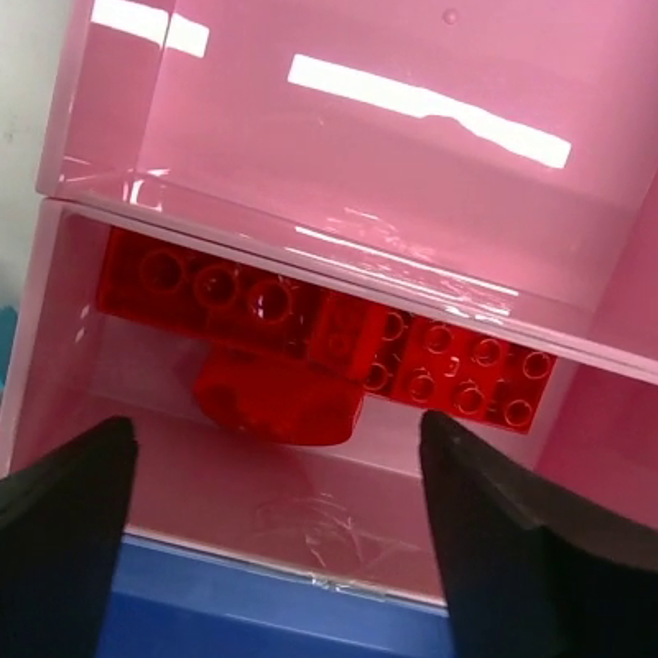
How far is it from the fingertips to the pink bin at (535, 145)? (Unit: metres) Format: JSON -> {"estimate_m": 0.126}
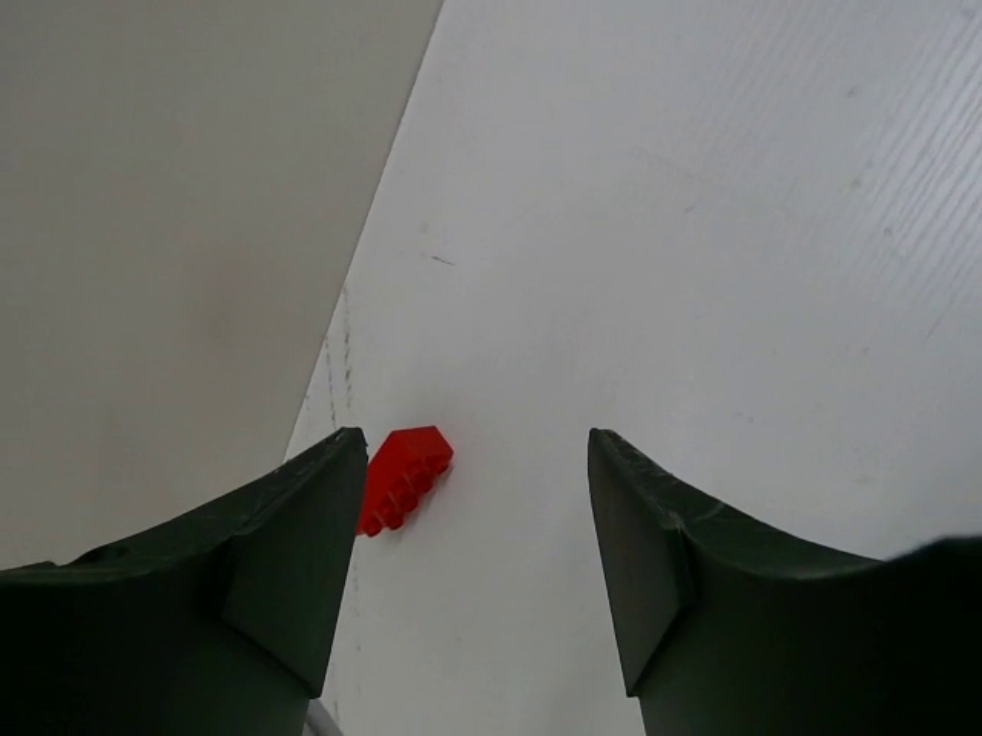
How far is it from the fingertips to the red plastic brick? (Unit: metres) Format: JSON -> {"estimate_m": 0.151}
